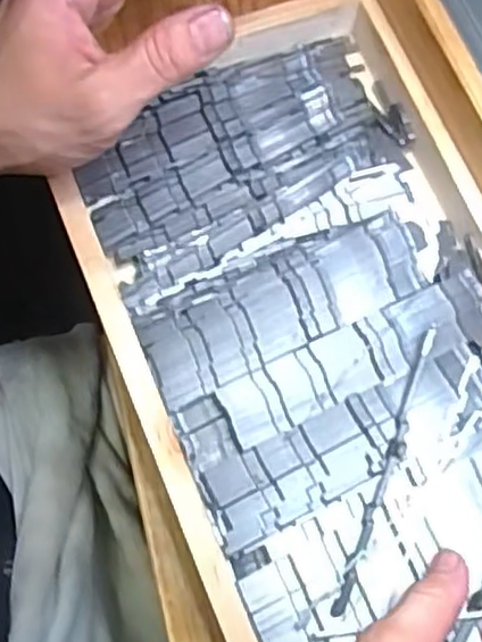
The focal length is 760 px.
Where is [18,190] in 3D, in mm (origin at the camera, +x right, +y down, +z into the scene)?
(-222, -130, 772)

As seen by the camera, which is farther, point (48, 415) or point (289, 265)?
point (48, 415)

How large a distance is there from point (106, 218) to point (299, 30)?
14.5 centimetres

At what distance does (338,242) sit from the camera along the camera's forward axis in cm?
37.4

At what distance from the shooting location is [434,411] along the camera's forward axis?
348 mm

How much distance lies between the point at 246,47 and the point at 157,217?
0.105 meters

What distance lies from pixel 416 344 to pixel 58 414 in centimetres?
29.6

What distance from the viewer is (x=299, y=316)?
361mm

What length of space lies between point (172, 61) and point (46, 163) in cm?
6.9

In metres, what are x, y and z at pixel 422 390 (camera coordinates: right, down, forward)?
(0.085, 0.033, 0.352)

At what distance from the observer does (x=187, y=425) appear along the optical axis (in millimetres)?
349

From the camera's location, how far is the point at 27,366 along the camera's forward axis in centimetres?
59.2

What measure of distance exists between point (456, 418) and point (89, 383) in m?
0.325

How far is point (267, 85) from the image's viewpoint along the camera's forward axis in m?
0.413

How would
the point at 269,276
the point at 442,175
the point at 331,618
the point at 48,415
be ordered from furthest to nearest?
the point at 48,415
the point at 442,175
the point at 269,276
the point at 331,618

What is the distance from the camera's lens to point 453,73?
0.367 metres

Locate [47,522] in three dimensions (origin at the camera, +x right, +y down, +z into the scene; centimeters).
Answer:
(-13.3, 13.8, 51.4)

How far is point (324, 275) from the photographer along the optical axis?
1.211ft

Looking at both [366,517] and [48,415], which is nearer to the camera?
[366,517]

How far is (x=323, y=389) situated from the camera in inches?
13.82

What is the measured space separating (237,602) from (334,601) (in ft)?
0.145

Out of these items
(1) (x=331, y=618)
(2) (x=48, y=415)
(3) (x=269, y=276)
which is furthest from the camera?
(2) (x=48, y=415)

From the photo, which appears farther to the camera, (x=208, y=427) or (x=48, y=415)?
(x=48, y=415)
